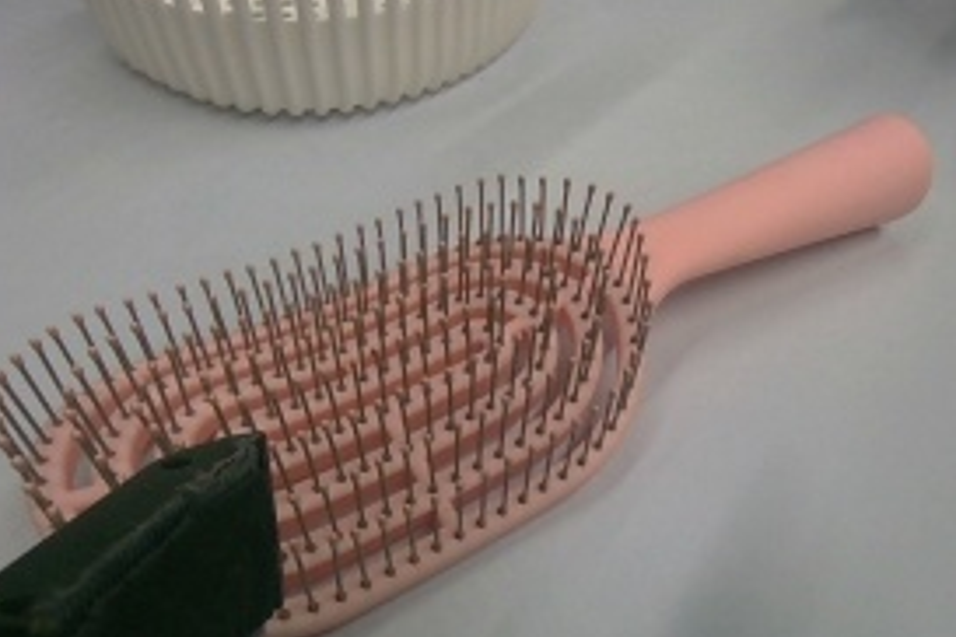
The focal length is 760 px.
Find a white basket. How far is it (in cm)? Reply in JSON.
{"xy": [299, 50], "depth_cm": 20.4}
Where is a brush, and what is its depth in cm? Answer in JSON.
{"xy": [425, 348], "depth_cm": 16.4}
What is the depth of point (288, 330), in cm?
16.5
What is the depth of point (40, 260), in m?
0.182
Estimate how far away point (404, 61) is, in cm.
22.1
